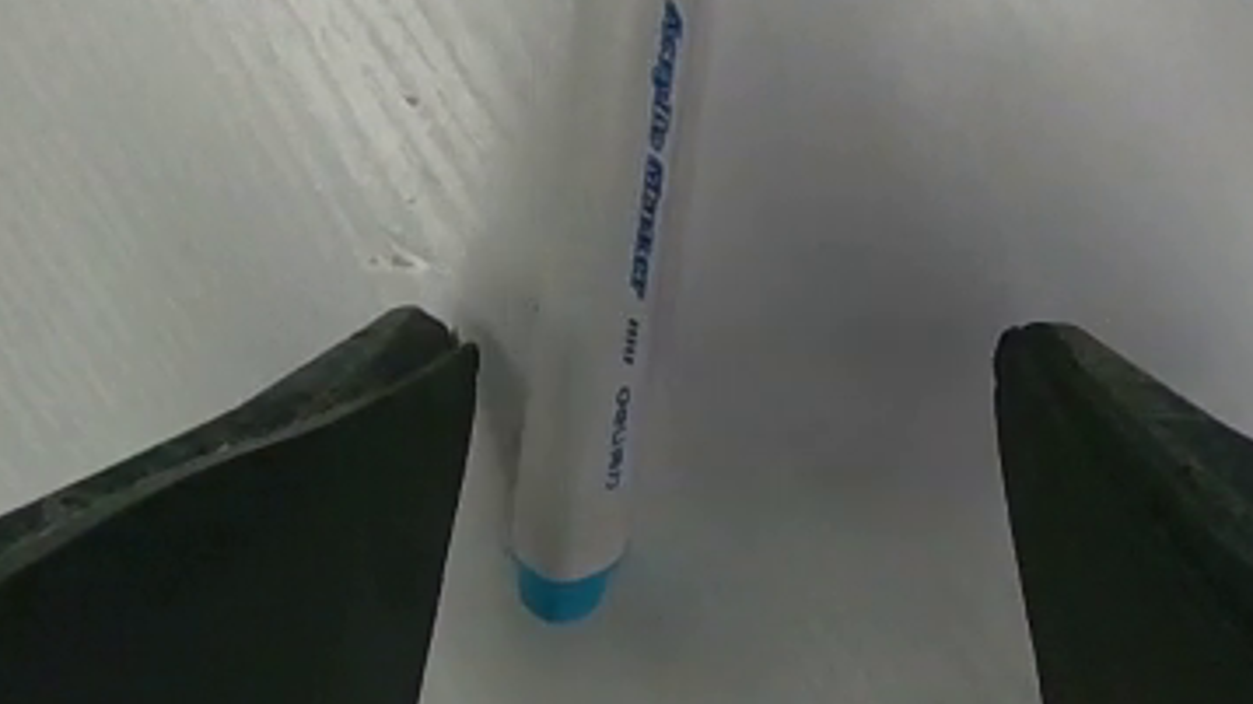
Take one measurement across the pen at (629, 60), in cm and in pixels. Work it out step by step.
Actual span: about 1.3 cm
Opposite edges: (568, 52), (686, 68)
Apparent span = sqrt((686 - 568)^2 + (68 - 52)^2) = 119 px
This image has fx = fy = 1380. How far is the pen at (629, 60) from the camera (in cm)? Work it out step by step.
Depth = focal length * actual span / apparent span = 1380 * 1.3 / 119 = 15.1 cm
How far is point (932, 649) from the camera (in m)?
0.167
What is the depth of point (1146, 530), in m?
0.094
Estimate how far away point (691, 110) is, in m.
0.156
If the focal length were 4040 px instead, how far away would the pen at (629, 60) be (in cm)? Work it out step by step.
Depth = focal length * actual span / apparent span = 4040 * 1.3 / 119 = 44.1 cm
